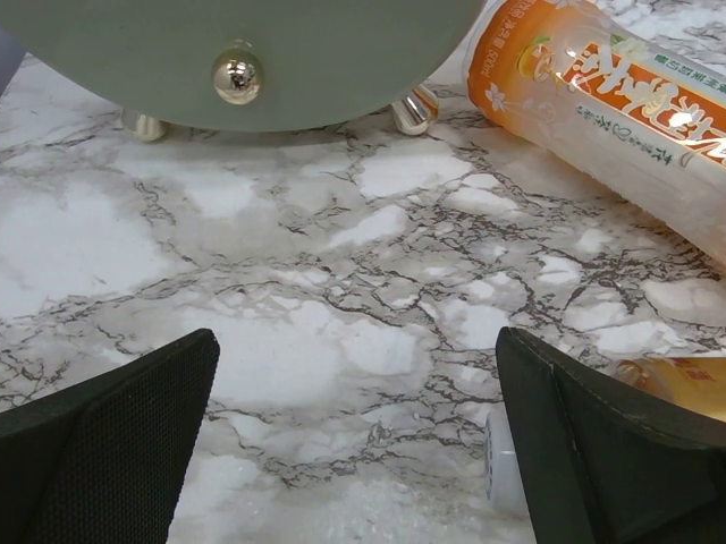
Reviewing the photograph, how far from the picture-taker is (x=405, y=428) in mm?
189

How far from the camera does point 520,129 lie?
0.234 m

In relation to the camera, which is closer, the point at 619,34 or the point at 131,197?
the point at 619,34

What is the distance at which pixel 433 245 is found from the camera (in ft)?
0.761

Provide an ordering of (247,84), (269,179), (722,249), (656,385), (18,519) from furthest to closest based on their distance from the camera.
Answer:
(269,179), (247,84), (722,249), (656,385), (18,519)

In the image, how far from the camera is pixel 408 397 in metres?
0.196

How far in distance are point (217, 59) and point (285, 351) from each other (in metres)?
0.132

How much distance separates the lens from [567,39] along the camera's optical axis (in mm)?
205

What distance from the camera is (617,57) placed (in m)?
0.196

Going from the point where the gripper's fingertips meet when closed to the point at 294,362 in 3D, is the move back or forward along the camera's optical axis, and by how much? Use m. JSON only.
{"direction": "forward", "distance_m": 0.060}

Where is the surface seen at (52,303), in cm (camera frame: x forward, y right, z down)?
(23.9, -14.9, 1.5)

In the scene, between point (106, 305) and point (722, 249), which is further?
point (106, 305)

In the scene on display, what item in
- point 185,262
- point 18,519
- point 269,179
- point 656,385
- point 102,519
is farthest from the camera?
point 269,179

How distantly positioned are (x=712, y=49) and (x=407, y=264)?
0.762ft

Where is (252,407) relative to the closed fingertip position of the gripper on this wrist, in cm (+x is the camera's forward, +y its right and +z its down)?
(5.2, -4.3, 3.5)

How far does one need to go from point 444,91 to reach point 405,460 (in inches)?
8.19

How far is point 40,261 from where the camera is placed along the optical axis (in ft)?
0.831

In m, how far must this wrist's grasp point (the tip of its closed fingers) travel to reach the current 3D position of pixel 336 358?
0.062

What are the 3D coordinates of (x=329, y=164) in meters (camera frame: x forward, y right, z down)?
(0.266, -0.018, -0.058)

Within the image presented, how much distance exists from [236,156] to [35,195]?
11.4cm

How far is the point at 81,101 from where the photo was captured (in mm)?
319

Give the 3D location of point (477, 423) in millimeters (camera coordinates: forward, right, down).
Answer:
(187, 44, 58)

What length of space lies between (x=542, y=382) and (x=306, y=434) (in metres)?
0.110

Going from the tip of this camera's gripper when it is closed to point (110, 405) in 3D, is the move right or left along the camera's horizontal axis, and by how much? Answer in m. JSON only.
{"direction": "left", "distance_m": 0.044}

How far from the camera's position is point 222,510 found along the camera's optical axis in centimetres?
18.1

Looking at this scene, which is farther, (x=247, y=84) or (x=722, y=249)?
(x=247, y=84)

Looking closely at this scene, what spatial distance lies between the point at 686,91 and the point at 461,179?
10.3cm
